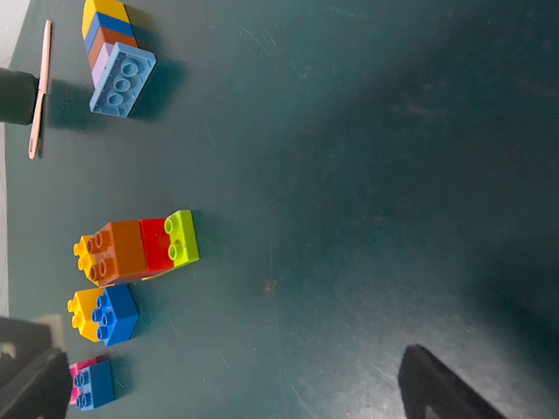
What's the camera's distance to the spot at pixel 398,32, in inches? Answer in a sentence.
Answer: Along the camera's viewing axis, the spot at pixel 398,32 is 5.4 in out.
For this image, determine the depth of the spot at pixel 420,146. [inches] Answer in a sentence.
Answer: The spot at pixel 420,146 appears at a camera distance of 5.3 in.
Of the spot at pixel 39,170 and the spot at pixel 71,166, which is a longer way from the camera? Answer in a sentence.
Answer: Given the spot at pixel 39,170 and the spot at pixel 71,166, the farther one from the lens is the spot at pixel 39,170.
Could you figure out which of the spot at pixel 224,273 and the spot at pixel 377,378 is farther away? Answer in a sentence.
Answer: Of the spot at pixel 224,273 and the spot at pixel 377,378, the more remote from the camera is the spot at pixel 224,273.
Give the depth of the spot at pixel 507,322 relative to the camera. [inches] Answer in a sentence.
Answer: The camera's distance to the spot at pixel 507,322 comes out to 4.8 in.
